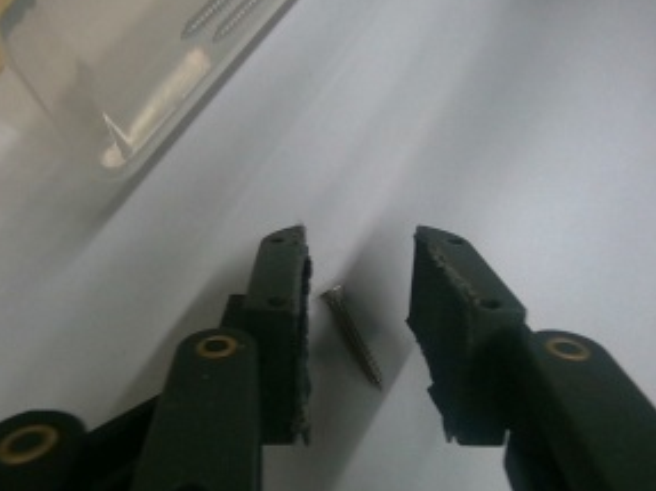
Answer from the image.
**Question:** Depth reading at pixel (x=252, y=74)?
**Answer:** 140 millimeters

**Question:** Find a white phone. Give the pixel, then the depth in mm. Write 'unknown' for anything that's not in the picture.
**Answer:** unknown

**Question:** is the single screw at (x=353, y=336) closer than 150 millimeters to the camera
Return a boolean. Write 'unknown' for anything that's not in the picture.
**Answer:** True

